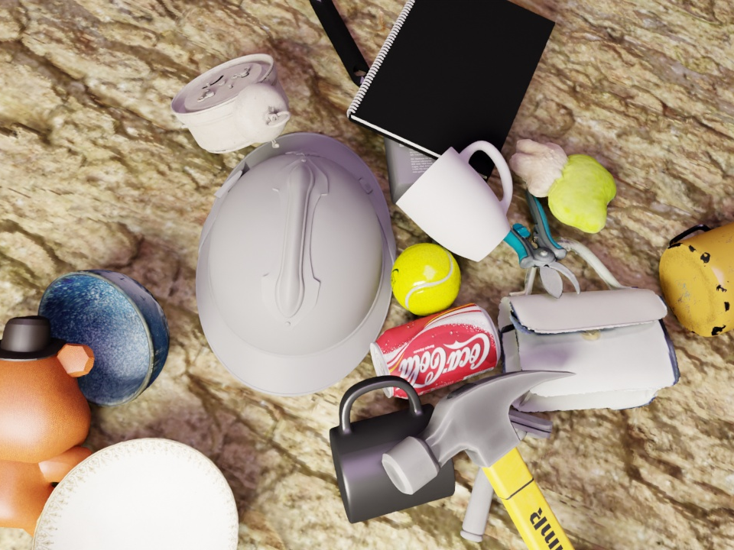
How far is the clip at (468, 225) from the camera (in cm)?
68.2
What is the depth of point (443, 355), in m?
0.59
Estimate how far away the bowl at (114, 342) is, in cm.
58.4
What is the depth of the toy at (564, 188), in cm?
71.6
